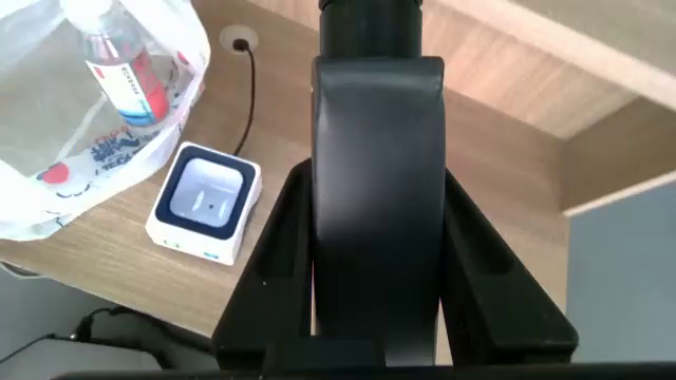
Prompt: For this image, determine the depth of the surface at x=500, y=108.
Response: 592 millimetres.

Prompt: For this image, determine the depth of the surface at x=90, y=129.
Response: 440 millimetres.

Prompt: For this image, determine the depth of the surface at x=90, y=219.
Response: 401 millimetres.

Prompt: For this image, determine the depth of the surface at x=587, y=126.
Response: 574 millimetres.

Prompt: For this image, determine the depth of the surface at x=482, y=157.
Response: 561 millimetres.

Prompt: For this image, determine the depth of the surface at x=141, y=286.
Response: 393 millimetres.

